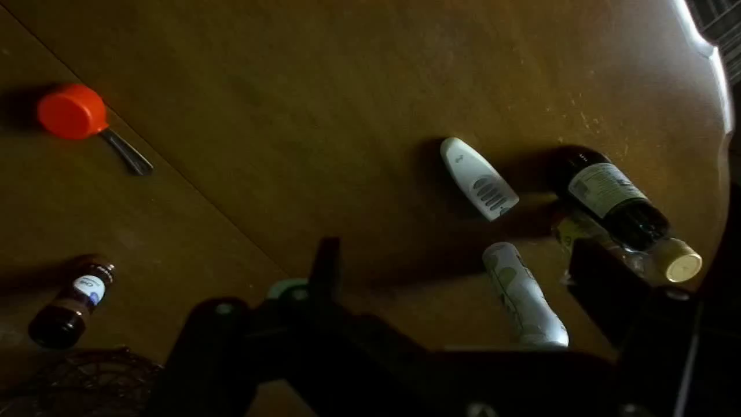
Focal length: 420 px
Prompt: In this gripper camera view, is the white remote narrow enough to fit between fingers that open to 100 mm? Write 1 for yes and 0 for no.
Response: 1

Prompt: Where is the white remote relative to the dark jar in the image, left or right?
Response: right

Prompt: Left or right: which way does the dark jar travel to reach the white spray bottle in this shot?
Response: right

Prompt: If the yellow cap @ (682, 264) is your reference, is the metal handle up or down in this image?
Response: up

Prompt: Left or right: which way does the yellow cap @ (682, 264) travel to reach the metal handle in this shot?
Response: left

